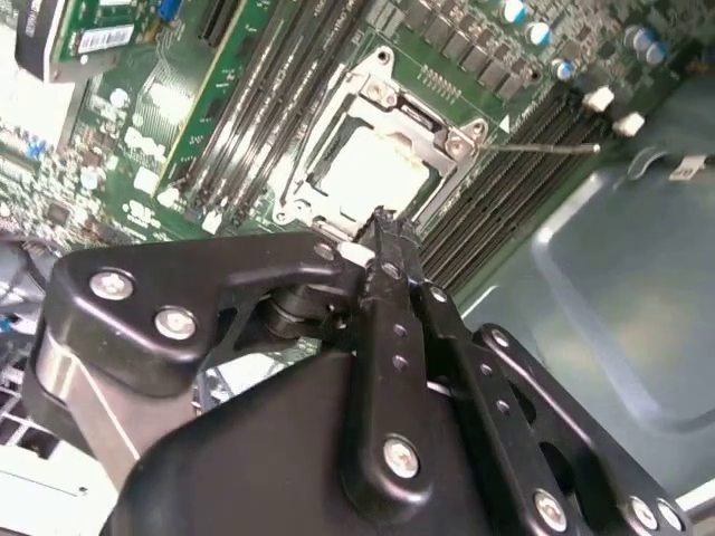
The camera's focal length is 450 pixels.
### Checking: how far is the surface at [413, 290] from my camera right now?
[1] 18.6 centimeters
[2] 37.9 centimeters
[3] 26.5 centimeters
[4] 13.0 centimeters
[4] 13.0 centimeters

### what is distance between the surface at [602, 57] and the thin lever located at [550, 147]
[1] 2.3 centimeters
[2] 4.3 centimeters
[2] 4.3 centimeters

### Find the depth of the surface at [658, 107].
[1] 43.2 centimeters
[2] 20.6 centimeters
[2] 20.6 centimeters

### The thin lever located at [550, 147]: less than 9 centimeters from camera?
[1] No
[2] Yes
[1] No

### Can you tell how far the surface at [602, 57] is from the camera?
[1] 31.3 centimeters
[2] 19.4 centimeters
[2] 19.4 centimeters

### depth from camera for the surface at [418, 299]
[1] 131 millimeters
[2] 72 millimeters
[1] 131 millimeters

